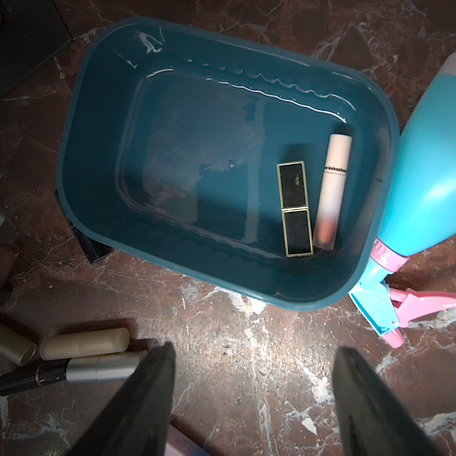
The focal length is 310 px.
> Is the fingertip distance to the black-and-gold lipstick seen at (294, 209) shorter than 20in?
yep
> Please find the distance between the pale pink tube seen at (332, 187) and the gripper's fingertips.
7.2in away.
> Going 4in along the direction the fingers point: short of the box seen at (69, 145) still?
yep
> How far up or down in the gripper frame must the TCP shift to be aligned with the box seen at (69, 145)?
Should be 0.1in up.
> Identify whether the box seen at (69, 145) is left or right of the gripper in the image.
Left.
